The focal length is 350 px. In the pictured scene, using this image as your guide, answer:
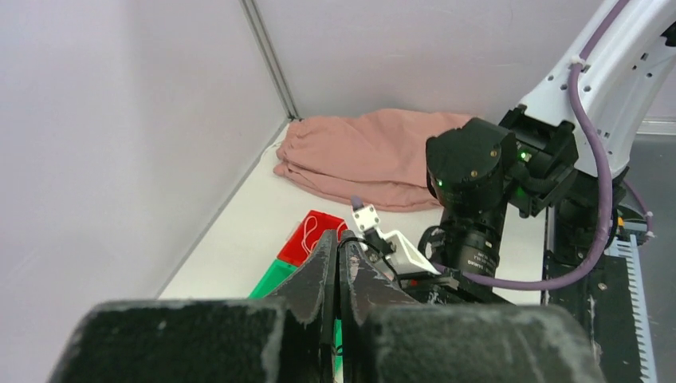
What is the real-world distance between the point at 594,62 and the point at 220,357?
0.392 meters

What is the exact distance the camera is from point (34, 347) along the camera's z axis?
0.556 metres

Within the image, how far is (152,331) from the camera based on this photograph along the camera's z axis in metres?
0.032

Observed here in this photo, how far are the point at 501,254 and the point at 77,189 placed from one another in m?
0.744

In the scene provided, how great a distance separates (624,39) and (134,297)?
0.862m

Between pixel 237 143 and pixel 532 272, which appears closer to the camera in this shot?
pixel 532 272

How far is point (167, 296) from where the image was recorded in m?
0.718

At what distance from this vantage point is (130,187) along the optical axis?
26.28 inches

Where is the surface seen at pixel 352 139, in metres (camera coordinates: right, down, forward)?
(0.024, -0.136, 0.876)

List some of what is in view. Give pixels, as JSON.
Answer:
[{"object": "thin black cable", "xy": [358, 239]}]

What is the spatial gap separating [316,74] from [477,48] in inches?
16.86

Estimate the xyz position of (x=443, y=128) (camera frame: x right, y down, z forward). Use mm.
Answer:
(250, -159, 858)

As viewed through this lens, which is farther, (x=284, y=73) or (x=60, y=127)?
(x=284, y=73)

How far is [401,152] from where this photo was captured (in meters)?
0.832

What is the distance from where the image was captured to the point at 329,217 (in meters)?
0.658

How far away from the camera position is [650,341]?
46.8cm

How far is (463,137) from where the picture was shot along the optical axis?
0.269m

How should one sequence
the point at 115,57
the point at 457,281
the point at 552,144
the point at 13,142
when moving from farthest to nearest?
the point at 115,57 → the point at 13,142 → the point at 552,144 → the point at 457,281
